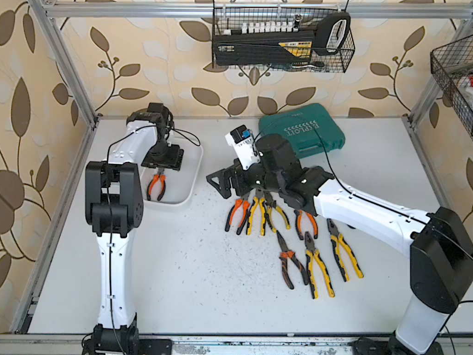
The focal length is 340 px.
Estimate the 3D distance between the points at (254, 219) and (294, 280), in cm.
19.7
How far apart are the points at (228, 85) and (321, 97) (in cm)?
33.3
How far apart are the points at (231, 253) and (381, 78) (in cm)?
75.2
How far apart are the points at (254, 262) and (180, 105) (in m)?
0.621
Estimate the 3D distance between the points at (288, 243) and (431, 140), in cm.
68.9
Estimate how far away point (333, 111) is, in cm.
123.3
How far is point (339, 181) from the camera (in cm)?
60.6
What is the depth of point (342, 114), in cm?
126.0
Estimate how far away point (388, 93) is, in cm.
118.4
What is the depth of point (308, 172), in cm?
66.6
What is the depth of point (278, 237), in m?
0.940
